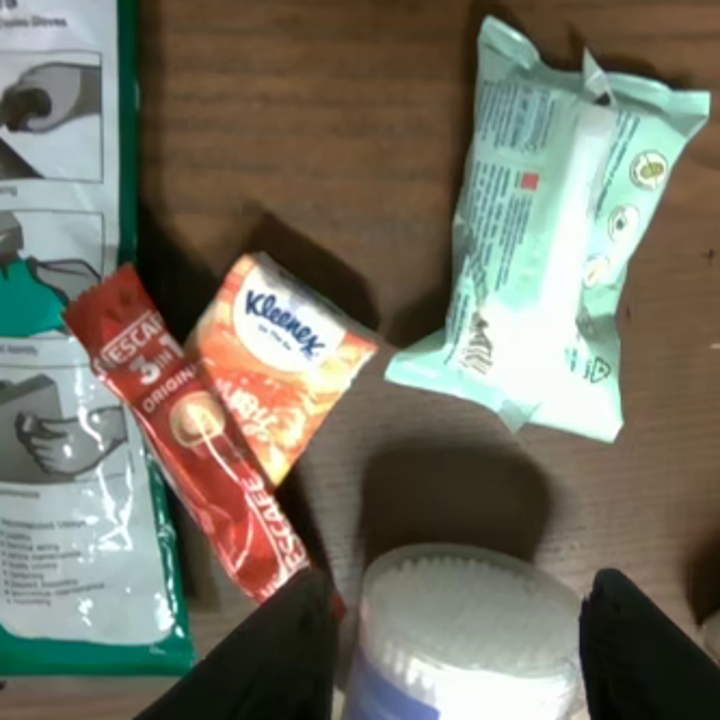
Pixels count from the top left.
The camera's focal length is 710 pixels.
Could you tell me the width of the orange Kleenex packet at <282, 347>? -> 0.051 m.
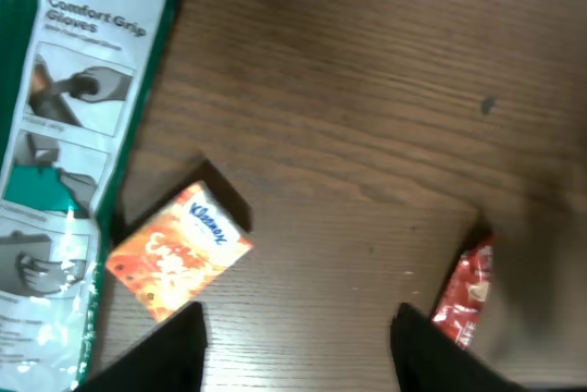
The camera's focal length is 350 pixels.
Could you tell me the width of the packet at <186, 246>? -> 0.070 m.
